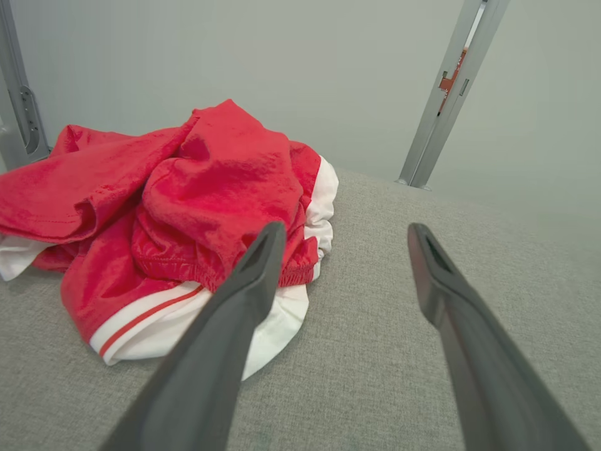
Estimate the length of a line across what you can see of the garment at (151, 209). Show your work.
True span ≈ 17.1 cm
Opposite edges: (85, 340), (202, 109)
Span in the image = sqrt((202 - 85)^2 + (340 - 109)^2) = 259 px
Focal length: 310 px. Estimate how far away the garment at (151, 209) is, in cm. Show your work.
Distance = focal length * true span / span in the image = 310 * 17.1 / 259 = 20.5 cm
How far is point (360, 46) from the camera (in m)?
0.618
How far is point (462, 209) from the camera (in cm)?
42.4
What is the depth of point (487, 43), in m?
0.593
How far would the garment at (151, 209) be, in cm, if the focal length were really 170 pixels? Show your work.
Distance = focal length * true span / span in the image = 170 * 17.1 / 259 = 11.2 cm
